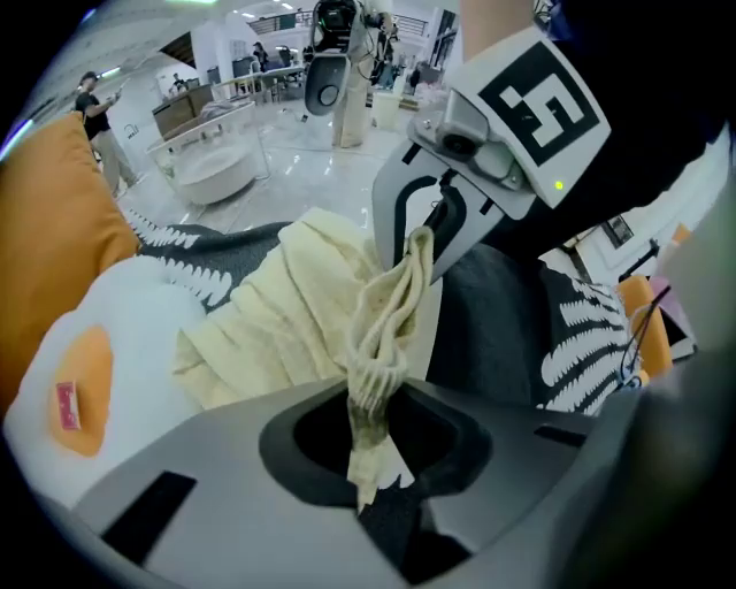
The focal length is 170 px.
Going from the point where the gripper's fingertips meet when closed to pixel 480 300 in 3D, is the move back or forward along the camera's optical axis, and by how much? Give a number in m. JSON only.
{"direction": "forward", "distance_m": 0.090}

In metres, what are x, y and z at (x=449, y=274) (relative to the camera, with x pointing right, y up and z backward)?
(0.100, 0.025, -0.208)

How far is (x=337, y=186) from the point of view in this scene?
881mm

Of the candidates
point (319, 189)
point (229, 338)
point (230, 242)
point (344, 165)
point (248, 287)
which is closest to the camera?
point (229, 338)

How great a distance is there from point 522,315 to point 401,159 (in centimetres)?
25.4

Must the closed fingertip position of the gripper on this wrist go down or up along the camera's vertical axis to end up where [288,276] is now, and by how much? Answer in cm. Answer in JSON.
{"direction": "up", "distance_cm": 6.8}

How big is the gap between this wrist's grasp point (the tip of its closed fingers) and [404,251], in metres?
0.096

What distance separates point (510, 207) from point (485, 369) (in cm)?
15.6

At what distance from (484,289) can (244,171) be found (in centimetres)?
117.0

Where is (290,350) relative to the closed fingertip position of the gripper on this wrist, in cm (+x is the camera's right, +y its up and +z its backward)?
(-6.6, 1.2, -0.7)

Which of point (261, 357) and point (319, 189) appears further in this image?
point (319, 189)

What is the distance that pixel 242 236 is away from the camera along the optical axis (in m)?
0.196

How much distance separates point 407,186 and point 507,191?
0.072 meters

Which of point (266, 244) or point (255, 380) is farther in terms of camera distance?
point (266, 244)

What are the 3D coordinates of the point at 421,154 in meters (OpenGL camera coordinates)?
(0.034, 0.094, -0.096)

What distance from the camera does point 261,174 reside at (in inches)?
33.91

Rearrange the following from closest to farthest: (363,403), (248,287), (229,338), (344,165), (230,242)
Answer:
(363,403) → (229,338) → (248,287) → (230,242) → (344,165)

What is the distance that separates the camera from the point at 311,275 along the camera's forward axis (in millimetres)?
137

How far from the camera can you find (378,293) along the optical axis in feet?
0.416

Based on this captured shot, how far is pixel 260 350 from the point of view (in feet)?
0.392

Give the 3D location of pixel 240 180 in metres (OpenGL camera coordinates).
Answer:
(-0.699, 0.615, -0.708)

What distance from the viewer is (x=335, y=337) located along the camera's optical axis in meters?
0.124

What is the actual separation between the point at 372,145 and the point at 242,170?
104.9cm

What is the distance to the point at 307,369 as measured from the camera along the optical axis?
11.4 cm

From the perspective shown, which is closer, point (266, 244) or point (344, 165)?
point (266, 244)

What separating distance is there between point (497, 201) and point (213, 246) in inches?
12.17

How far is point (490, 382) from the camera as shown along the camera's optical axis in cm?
15.0
